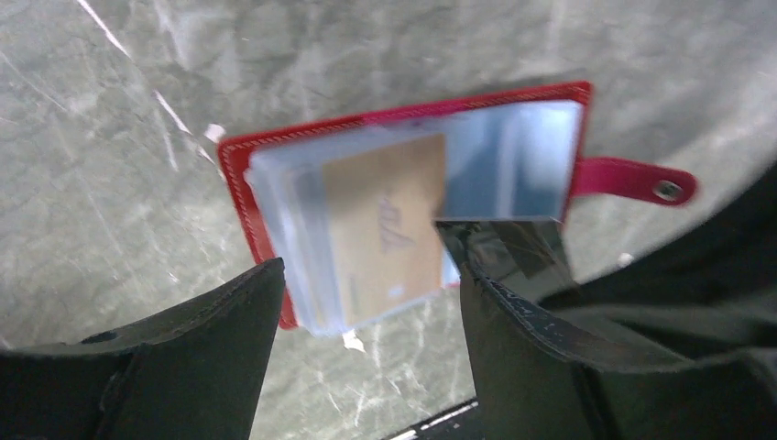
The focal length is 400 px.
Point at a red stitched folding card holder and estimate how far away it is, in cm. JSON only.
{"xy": [344, 183], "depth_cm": 15.5}
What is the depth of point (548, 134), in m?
0.17
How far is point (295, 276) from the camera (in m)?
0.17
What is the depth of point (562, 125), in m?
0.17
